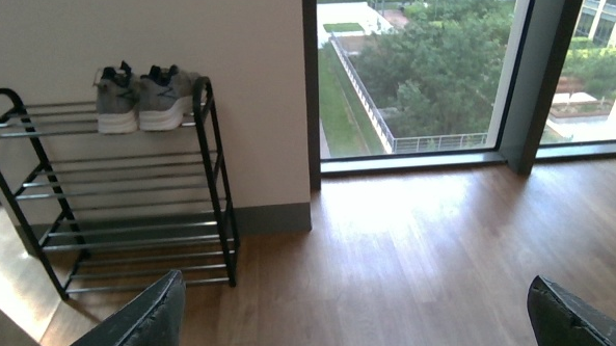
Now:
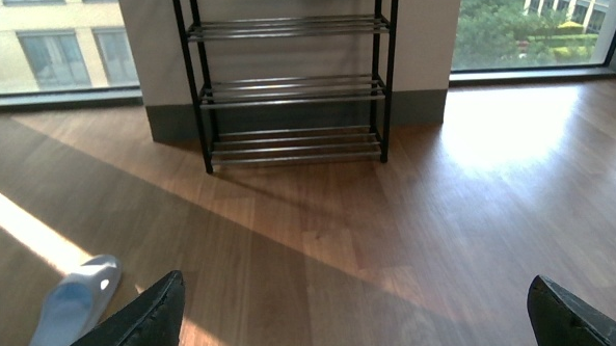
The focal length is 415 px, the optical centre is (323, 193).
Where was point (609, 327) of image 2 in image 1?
on the gripper
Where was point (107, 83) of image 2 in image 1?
hidden
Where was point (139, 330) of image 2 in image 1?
on the gripper
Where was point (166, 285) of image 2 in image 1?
on the gripper
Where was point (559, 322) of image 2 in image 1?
on the gripper
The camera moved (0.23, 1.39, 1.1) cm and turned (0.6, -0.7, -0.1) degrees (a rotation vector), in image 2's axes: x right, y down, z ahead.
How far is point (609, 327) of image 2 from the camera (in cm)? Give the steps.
Match in image 1: it moves with the camera, so can't triangulate
Depth by eye: about 7.9 cm
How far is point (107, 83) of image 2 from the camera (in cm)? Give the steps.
Match in image 1: hidden, so can't triangulate
Depth by eye: about 150.9 cm
